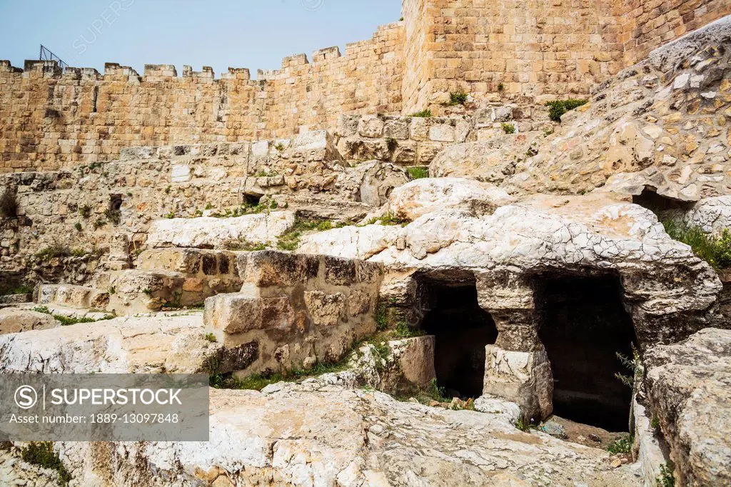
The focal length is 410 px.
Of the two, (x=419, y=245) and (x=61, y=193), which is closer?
(x=419, y=245)

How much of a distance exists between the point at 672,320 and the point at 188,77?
16.2m

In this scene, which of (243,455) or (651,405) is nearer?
(243,455)

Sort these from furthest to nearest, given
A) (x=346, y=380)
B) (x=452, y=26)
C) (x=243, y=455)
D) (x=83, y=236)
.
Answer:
(x=452, y=26), (x=83, y=236), (x=346, y=380), (x=243, y=455)

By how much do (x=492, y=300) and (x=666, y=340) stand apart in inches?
50.2

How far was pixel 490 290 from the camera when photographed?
3.57m

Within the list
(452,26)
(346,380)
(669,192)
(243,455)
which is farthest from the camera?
(452,26)

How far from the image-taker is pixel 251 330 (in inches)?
108

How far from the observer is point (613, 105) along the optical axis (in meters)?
5.31

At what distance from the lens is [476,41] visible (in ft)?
33.8

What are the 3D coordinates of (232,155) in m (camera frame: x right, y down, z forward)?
(-2.29, -1.52, 6.99)

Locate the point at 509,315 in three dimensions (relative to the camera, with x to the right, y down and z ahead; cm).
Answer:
(125, 63, 354)

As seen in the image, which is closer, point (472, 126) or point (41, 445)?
point (41, 445)

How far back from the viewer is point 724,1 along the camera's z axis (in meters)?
9.68

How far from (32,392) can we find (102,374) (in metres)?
0.55

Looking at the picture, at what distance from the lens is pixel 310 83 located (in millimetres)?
14742

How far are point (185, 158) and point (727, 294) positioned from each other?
7.54 m

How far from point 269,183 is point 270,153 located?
589 mm

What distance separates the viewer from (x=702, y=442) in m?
1.50

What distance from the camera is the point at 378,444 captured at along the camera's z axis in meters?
1.95

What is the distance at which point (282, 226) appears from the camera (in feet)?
18.3

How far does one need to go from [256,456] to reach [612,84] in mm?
6686

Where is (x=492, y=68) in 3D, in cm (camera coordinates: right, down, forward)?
(323, -445, 1030)
